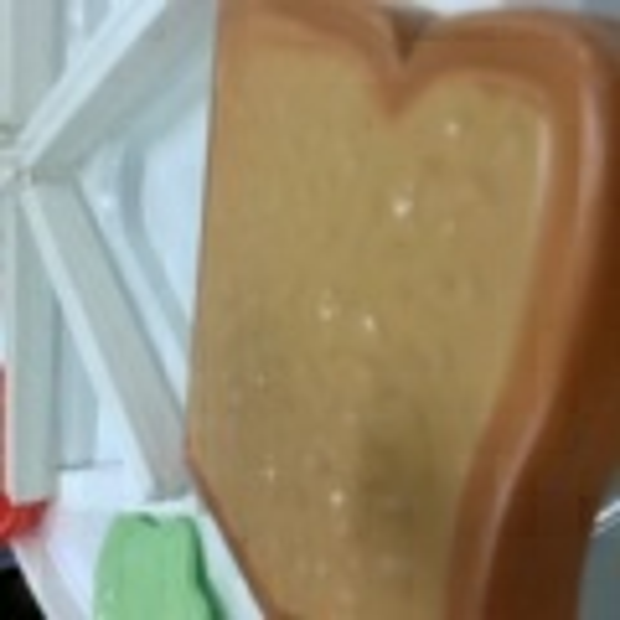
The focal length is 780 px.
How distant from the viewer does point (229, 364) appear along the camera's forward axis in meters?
0.114

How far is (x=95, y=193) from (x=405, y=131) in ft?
0.384

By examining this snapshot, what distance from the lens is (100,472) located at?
0.190 meters

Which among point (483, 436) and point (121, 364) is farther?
point (121, 364)

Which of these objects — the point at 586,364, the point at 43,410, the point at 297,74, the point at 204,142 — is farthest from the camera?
the point at 43,410

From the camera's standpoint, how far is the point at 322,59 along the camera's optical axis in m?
0.085

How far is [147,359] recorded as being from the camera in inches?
6.01

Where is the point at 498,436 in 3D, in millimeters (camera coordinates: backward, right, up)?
(-63, 13, -8)

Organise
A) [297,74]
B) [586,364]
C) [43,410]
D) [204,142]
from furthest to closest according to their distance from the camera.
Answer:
[43,410], [204,142], [297,74], [586,364]

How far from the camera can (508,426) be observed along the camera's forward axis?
6.2 cm

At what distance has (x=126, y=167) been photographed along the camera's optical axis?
6.58 inches

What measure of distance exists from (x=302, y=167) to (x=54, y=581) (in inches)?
7.58

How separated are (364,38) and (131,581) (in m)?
0.146

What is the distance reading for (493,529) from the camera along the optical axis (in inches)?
2.53

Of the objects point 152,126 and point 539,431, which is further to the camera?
point 152,126

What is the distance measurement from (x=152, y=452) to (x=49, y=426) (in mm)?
77

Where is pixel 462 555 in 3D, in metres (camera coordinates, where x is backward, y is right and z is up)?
(-0.068, 0.011, -0.019)

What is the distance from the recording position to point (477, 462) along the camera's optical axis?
2.57 inches

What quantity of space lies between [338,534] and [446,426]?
0.082 ft

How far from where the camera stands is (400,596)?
77 millimetres

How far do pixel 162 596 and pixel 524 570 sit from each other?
0.406 feet

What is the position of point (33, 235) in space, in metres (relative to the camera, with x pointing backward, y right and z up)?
(-0.184, -0.070, 0.023)

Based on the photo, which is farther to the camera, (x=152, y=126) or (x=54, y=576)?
(x=54, y=576)
